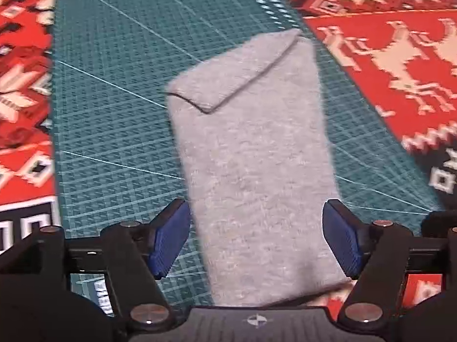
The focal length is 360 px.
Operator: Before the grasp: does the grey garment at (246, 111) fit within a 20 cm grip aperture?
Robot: Yes
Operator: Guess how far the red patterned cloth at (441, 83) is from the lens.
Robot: The camera sees the red patterned cloth at (441, 83) at a depth of 40.0 cm.
